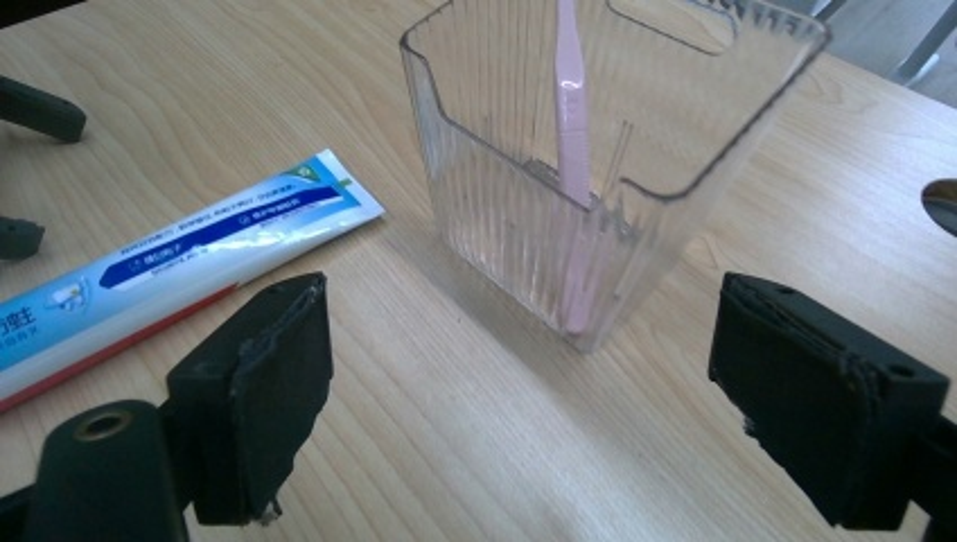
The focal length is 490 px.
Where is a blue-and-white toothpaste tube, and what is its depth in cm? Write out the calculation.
Location: (100, 308)
Endpoints: (154, 234), (192, 311)
Size in pixels = √((192 - 154)² + (311 - 234)²) = 86 px
True size ≈ 3.8 cm
Distance = focal length · true size / size in pixels = 490 · 3.8 / 86 = 21.7 cm
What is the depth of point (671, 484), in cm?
18.5
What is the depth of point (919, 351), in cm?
21.5
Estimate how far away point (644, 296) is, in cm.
22.9
